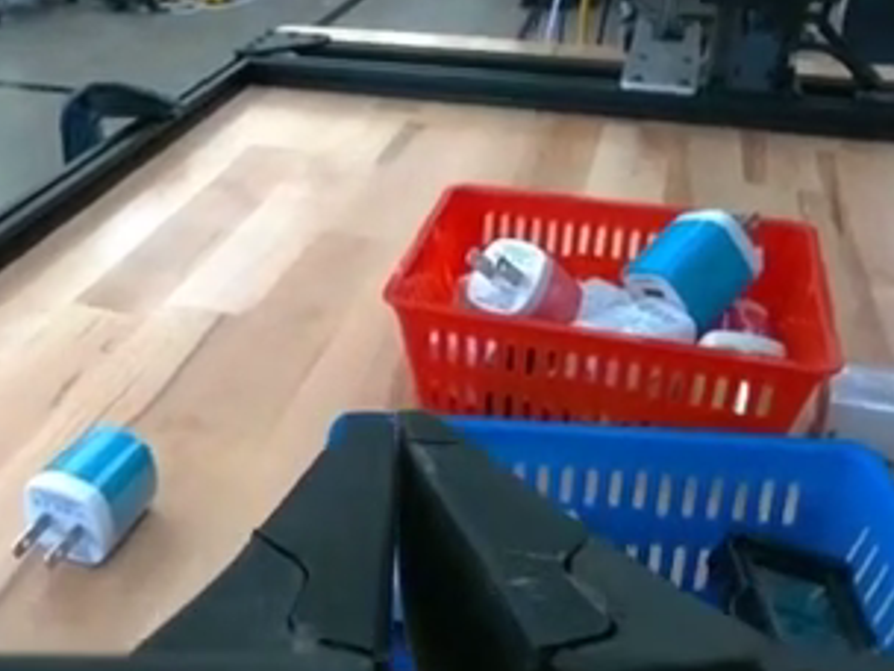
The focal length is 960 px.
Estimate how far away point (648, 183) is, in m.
0.56
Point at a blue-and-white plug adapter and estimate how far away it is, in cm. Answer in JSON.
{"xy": [95, 490], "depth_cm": 30.3}
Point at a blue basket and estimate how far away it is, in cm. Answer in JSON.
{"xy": [669, 490], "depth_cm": 27.4}
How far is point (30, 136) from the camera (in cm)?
296.3
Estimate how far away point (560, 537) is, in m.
0.07
